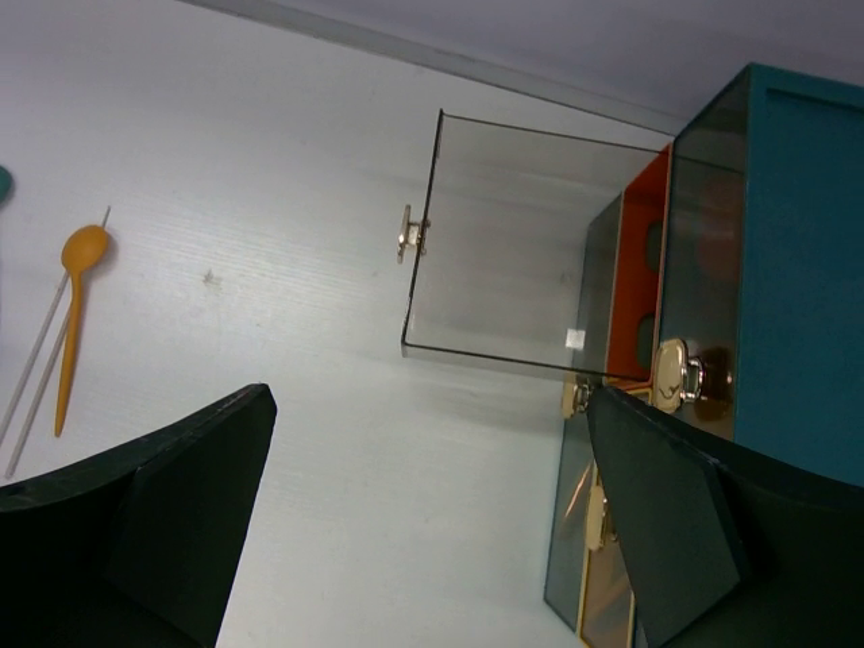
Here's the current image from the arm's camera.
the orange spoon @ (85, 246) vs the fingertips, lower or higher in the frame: Higher.
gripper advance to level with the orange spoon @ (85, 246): 25 cm.
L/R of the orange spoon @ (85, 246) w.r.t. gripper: Left.
